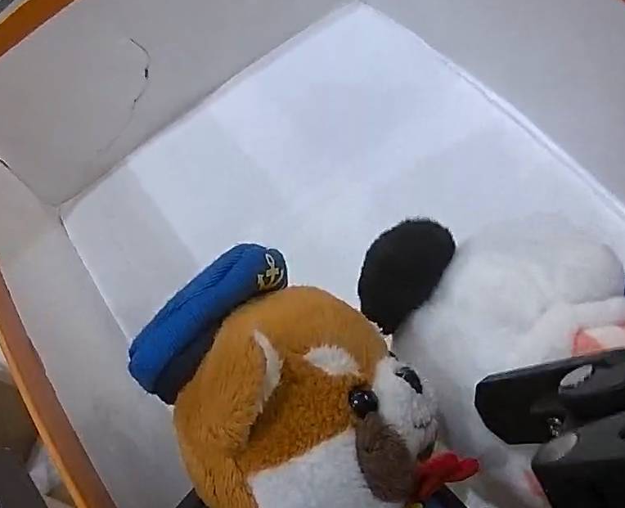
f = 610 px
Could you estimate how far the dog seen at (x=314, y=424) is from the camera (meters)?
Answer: Depth: 0.111 m.
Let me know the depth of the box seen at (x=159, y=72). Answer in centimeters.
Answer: It's roughly 24.7 cm from the lens.
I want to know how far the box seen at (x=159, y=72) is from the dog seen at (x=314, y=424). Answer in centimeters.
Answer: They're about 18.7 cm apart.
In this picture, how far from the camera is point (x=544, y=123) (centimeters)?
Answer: 22.9 cm from the camera.
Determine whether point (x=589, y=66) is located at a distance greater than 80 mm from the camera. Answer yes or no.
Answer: yes
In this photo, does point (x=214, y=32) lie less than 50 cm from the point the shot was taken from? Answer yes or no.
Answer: yes
